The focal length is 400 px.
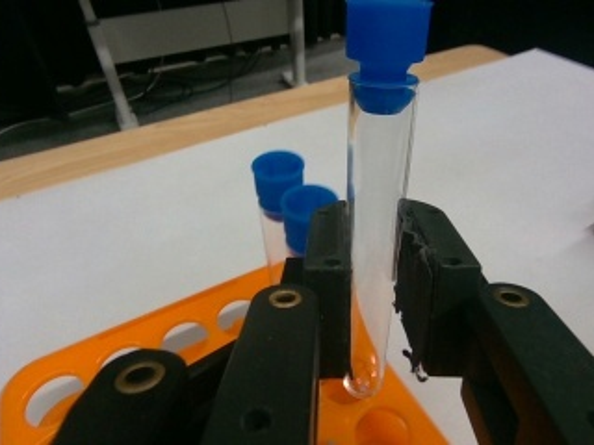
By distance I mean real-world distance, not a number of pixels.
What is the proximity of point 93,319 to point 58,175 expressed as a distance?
19.1 cm

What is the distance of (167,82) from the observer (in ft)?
6.40

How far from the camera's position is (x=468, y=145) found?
34.3cm

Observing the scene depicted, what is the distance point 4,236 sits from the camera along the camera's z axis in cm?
28.3

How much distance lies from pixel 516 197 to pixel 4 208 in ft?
1.22

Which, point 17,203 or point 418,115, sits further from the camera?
point 418,115

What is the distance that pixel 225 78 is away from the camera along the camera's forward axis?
1967mm

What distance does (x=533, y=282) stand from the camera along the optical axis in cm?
22.9

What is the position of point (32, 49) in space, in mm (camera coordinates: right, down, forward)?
(-799, -529, 1304)

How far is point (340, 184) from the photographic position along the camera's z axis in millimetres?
309

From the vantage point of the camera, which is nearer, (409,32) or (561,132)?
(409,32)

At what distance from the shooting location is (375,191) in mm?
78

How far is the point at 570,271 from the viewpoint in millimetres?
233

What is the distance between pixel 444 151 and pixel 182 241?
0.739 ft

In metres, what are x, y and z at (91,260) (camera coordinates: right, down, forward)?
(-0.126, 0.024, 0.263)

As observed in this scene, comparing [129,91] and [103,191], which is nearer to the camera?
[103,191]

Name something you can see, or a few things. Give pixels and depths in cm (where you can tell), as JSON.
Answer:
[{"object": "clear test tube", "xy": [379, 212]}, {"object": "orange rack", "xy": [173, 321], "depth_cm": 16.7}]

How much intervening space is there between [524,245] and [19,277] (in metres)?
0.32
